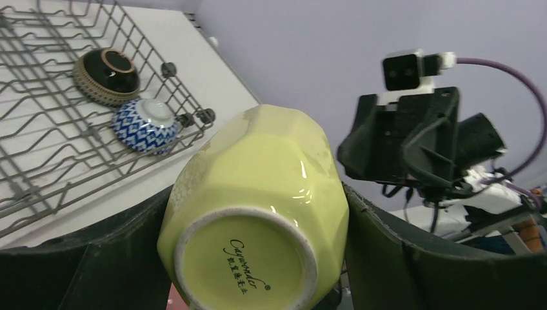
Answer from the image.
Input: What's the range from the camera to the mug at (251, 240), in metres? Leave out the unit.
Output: 0.088
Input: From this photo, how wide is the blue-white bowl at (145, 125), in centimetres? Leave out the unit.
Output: 9.6
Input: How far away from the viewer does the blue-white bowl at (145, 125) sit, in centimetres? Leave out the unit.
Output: 46.6
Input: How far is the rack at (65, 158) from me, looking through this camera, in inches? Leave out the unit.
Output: 15.9
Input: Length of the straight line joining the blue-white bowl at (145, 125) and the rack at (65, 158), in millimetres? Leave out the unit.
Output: 123
